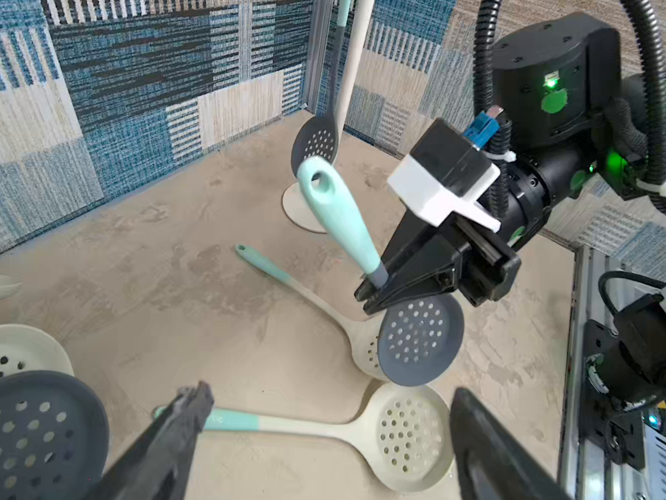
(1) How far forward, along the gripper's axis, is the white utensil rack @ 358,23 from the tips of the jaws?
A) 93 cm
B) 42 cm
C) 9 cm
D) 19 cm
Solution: B)
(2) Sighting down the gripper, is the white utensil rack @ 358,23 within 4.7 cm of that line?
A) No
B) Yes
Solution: A)
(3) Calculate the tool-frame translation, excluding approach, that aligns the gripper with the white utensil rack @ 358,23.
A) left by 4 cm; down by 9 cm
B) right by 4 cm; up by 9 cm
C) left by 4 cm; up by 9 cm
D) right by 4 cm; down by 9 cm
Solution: B)
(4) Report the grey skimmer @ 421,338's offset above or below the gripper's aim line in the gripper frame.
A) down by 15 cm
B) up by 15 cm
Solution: A)
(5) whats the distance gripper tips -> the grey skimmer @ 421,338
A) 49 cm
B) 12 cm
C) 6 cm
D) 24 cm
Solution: D)
